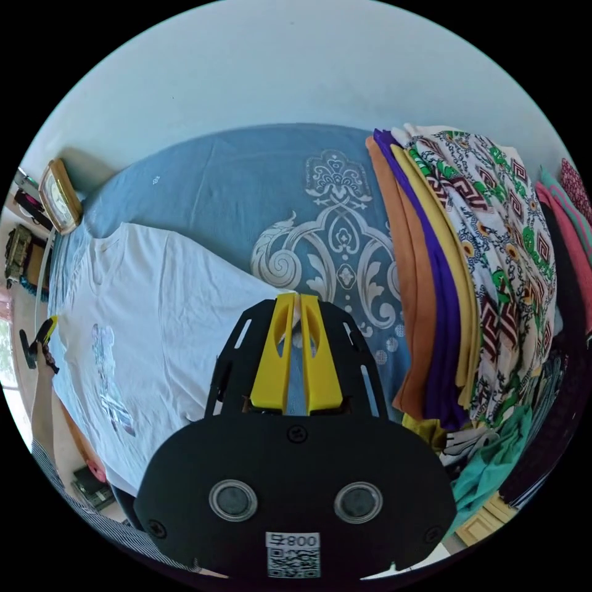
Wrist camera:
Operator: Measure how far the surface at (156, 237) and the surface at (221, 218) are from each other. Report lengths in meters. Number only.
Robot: 0.138
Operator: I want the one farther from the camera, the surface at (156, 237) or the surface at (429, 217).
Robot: surface at (156, 237)
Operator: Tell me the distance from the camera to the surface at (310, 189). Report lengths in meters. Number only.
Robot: 0.253
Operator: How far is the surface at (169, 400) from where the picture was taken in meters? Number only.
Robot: 0.212
